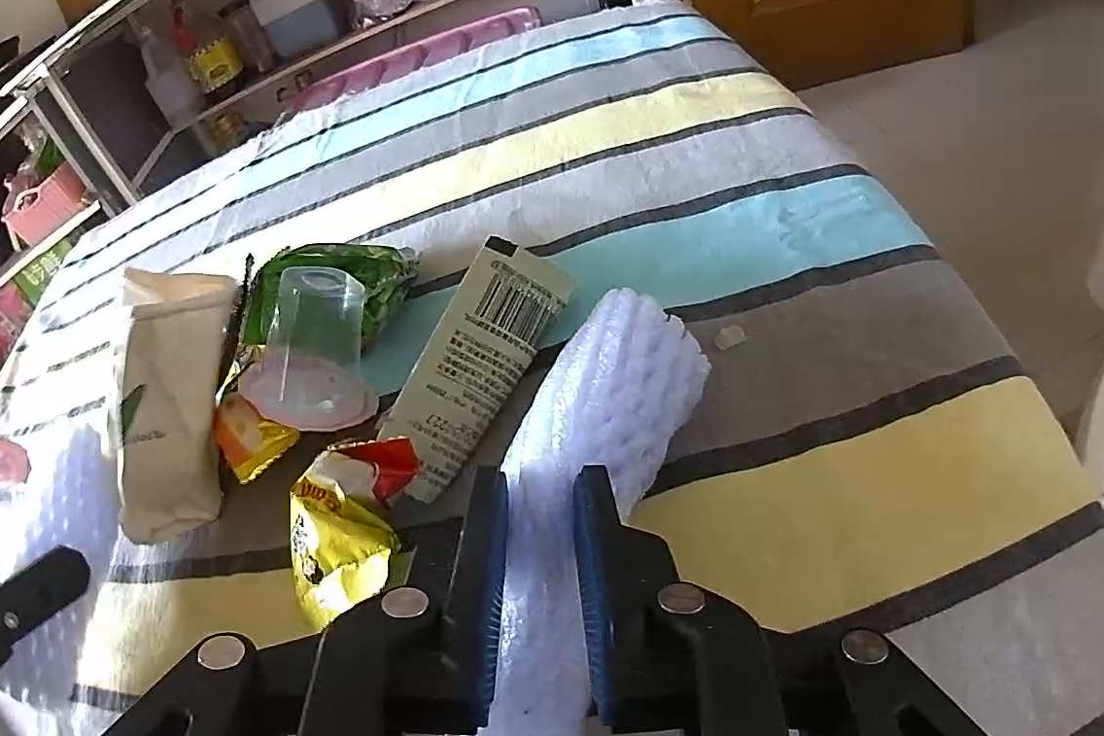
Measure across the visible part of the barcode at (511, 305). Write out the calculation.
True span ≈ 2.0 cm
Edge pixels: (485, 291), (543, 323)
Span in the image = √((543 - 485)² + (323 - 291)²) = 66 px
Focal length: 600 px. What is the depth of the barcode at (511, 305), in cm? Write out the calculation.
Depth = focal length × true span / span in the image = 600 × 2.0 / 66 = 18.2 cm
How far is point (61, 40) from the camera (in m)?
0.68
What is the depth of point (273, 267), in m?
0.19
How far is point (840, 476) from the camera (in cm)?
13.0
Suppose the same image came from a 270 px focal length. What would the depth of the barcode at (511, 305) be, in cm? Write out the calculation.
Depth = focal length × true span / span in the image = 270 × 2.0 / 66 = 8.2 cm
